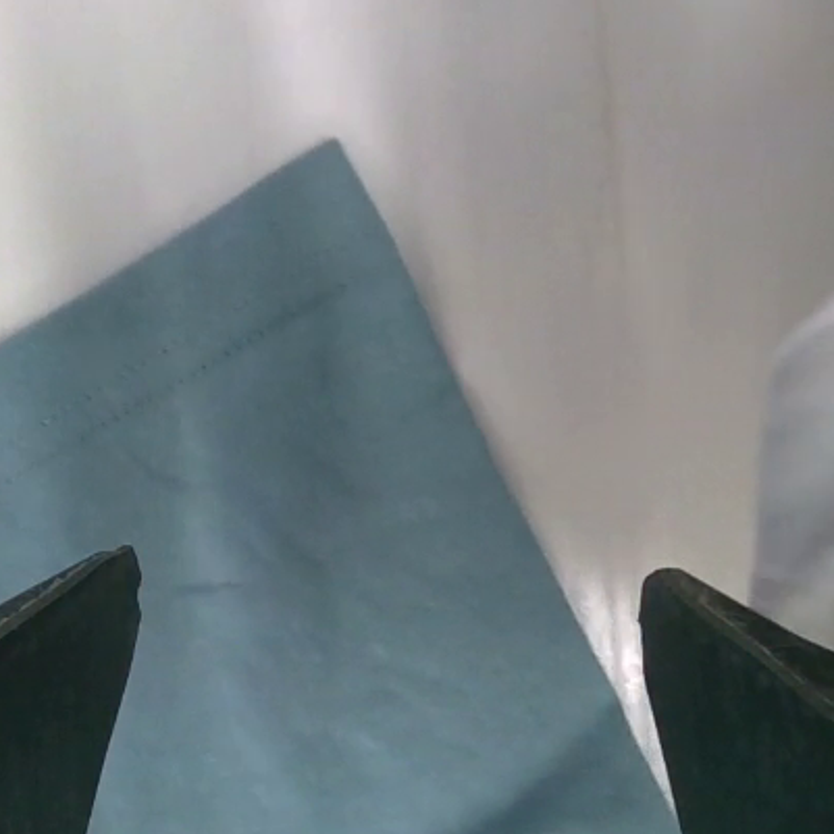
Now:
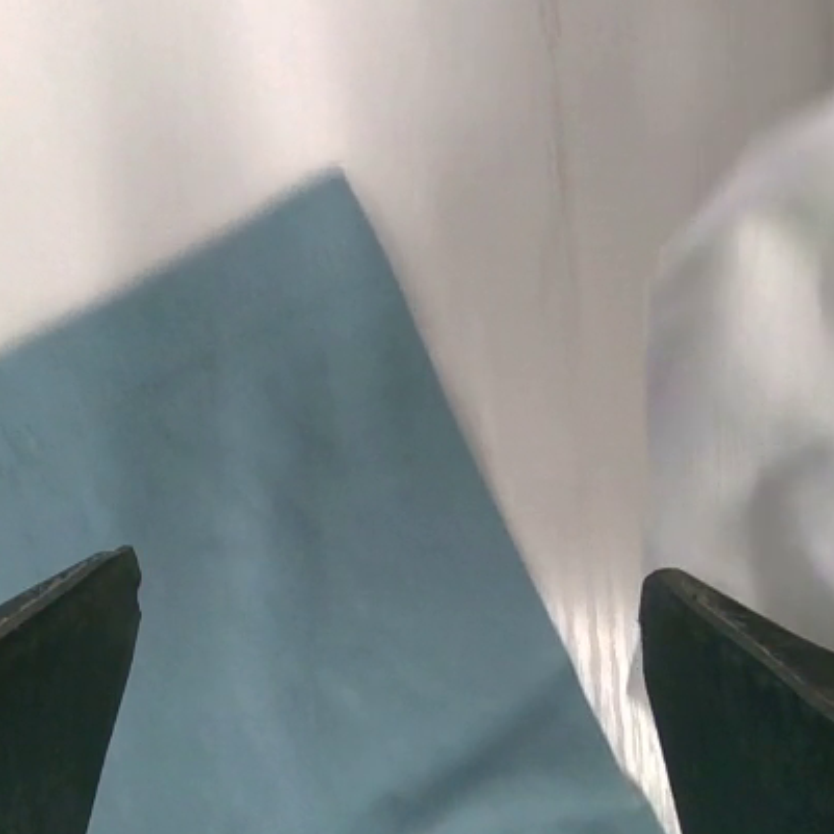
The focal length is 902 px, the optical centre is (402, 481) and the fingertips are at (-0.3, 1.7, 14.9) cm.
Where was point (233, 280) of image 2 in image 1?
[212, 276]
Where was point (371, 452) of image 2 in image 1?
[382, 474]
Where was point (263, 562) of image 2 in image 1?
[263, 604]
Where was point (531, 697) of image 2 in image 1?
[573, 742]
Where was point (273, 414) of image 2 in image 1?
[266, 435]
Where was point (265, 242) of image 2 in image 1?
[248, 230]
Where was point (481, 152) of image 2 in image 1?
[510, 112]
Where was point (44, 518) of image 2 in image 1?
[9, 562]
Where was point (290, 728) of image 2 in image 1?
[303, 783]
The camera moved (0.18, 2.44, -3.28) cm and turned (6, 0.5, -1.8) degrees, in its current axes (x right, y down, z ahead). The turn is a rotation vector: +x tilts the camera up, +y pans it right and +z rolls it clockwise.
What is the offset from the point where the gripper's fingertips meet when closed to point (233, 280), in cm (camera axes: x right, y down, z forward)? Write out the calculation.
Same point in image 1: (212, 276)
Lens distortion: small
With the camera's turn undone = (212, 276) rotated by (-6, -0.5, 1.8) degrees = (212, 367)
Disparity in y = 367 - 280 = 87 px
Pixels from centre = 367 - 481 = -114 px
Depth = (focal length × move down - pixels from centre × move ahead) / disparity = (902 × 2.44 - (-114) × (-3.28)) / 87 = (2200.88 - 373.92) / 87 = 1826.96 / 87 = 21.0 cm
Right of the camera = (x - centre x) × depth / focal length = (233 - 402) × 21.0 / 902 = -3.9 cm
Down from the camera = (y - centre y) × depth / focal length = (280 - 481) × 21.0 / 902 = -4.7 cm
From the fingertips = (right, down, depth) - fingertips = (-3.9, -4.7, 21.0) - (-0.3, 1.7, 14.9) = (-3.6, -6.4, 6.1) cm
If I closed now, would that point be between the fingertips? no
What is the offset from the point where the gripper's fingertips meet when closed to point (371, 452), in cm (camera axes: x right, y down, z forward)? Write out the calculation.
Same point in image 1: (382, 474)
Lens distortion: small
With the camera's turn undone = (382, 474) rotated by (-6, -0.5, 1.8) degrees = (373, 568)
Disparity in y = 568 - 452 = 116 px
Pixels from centre = 568 - 481 = 87 px
Depth = (focal length × move down - pixels from centre × move ahead) / disparity = (902 × 2.44 - 87 × (-3.28)) / 116 = (2200.88 - (-285.36)) / 116 = 2486.24 / 116 = 21.4 cm
Right of the camera = (x - centre x) × depth / focal length = (371 - 402) × 21.4 / 902 = -0.7 cm
Down from the camera = (y - centre y) × depth / focal length = (452 - 481) × 21.4 / 902 = -0.7 cm
From the fingertips = (right, down, depth) - fingertips = (-0.7, -0.7, 21.4) - (-0.3, 1.7, 14.9) = (-0.4, -2.4, 6.5) cm
If I closed now, would that point be between the fingertips? no
